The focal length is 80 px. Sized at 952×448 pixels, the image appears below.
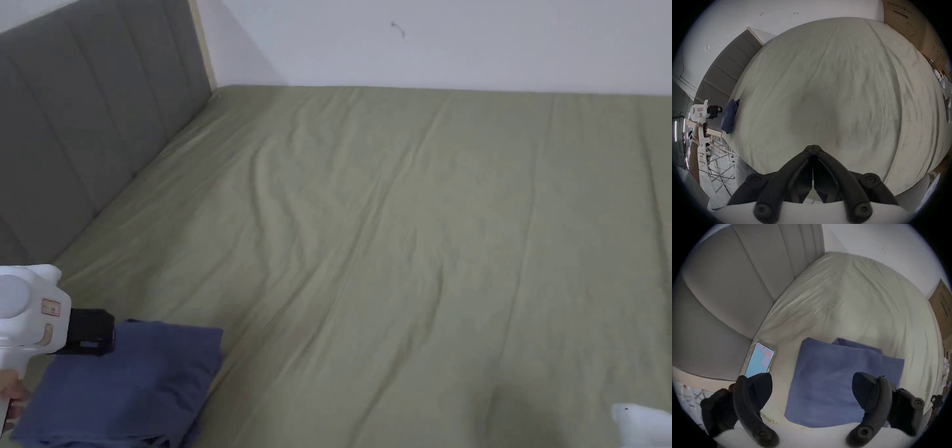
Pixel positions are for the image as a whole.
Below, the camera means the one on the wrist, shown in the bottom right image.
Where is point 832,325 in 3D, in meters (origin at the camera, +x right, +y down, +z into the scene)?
(0.053, -0.029, 0.207)

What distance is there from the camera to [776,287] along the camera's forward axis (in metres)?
0.262

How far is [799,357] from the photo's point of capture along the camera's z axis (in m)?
0.182

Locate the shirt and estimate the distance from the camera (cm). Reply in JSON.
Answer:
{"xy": [831, 383], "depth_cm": 15.2}

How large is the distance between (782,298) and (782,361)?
0.220 metres

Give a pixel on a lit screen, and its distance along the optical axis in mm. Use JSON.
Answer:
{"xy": [761, 360], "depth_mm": 187}

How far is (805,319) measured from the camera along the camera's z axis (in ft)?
0.729

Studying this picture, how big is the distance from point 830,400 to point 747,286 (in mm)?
345

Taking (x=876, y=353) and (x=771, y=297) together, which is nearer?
(x=876, y=353)

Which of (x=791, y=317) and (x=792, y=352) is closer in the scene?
(x=792, y=352)

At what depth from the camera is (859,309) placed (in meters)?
0.216

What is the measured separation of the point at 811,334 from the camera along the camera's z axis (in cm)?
20.3

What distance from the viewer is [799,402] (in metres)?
0.141

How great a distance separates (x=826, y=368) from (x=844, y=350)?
56 mm

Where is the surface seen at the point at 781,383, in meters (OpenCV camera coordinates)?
(-0.071, 0.110, 0.164)

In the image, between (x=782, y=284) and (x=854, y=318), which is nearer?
(x=854, y=318)

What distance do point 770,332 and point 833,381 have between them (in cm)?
20.7

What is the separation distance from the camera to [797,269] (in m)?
0.320

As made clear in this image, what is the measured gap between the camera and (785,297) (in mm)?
269
